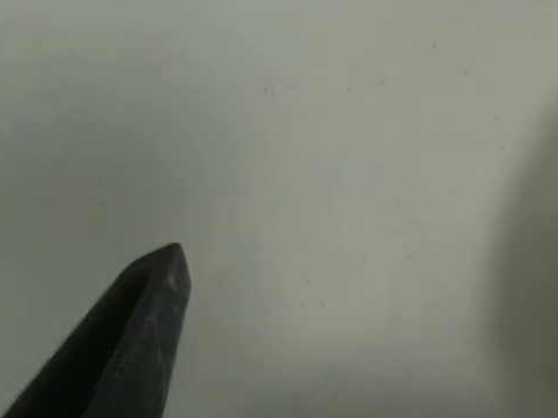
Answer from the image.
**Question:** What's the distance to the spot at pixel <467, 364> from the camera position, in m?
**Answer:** Around 0.140 metres.

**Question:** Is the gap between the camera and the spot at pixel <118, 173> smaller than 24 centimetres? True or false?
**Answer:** true

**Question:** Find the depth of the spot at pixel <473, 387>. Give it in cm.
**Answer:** Depth: 13.9 centimetres.

